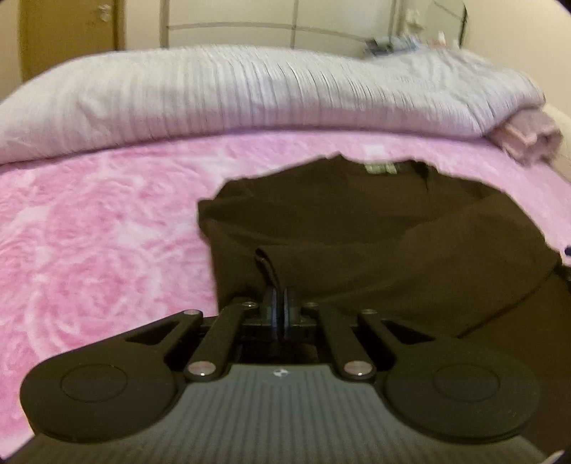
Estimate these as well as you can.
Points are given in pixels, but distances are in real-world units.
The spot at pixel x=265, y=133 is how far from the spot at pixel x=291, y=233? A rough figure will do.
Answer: around 9 inches
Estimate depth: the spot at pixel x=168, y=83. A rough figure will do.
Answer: around 13 inches
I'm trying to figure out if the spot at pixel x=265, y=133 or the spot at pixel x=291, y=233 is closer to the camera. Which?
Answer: the spot at pixel x=291, y=233
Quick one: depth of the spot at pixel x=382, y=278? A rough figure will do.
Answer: around 8 inches
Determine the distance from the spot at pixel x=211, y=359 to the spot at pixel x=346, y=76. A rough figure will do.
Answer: around 19 inches
